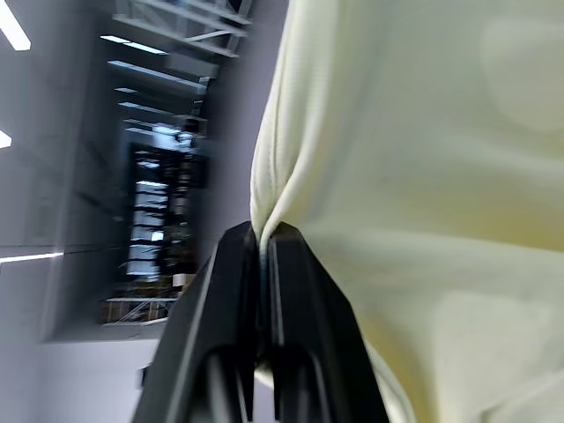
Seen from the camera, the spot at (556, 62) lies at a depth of 5.1 inches.
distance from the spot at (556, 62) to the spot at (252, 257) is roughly 7.2 inches
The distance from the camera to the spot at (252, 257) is 2.8 inches.
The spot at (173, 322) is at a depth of 2.4 inches.
